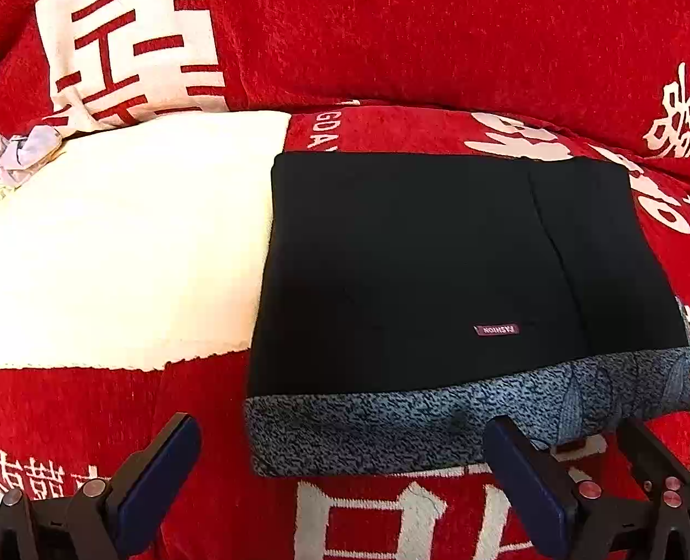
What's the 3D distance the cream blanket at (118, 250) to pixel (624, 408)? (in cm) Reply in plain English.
The 3D distance between the cream blanket at (118, 250) and pixel (624, 408) comes to 39.1 cm.
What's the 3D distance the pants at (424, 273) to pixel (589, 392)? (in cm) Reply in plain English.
The 3D distance between the pants at (424, 273) and pixel (589, 392) comes to 10.2 cm.
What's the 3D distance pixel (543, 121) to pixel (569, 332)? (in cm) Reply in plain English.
The 3D distance between pixel (543, 121) and pixel (569, 332) comes to 39.1 cm.
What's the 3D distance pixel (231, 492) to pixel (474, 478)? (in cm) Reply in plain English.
The 3D distance between pixel (231, 492) and pixel (474, 478) comes to 14.2 cm.
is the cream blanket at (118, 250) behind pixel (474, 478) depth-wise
yes
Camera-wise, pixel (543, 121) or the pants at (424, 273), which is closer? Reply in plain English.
Of pixel (543, 121) and the pants at (424, 273), nearest the camera position is the pants at (424, 273).
